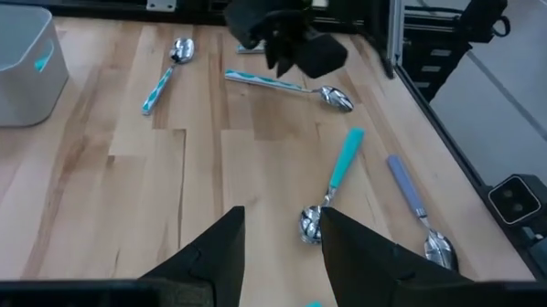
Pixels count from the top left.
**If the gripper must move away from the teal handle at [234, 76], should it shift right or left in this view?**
right

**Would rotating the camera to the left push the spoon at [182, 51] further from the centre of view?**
no

